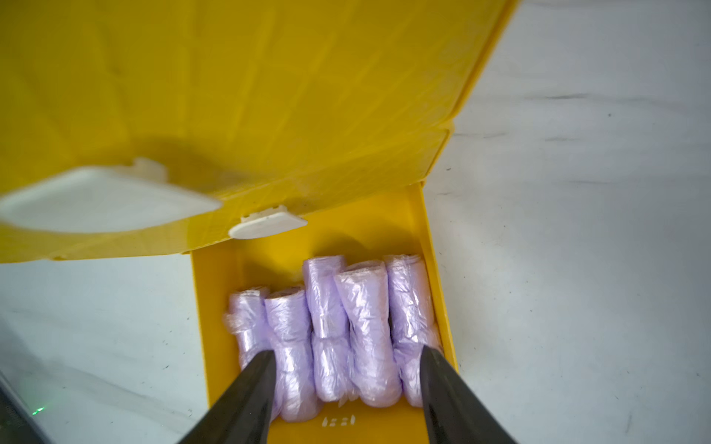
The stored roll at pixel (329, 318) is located 11 centimetres from the end effector's fingertips.
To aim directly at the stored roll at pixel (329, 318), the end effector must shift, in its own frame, down.
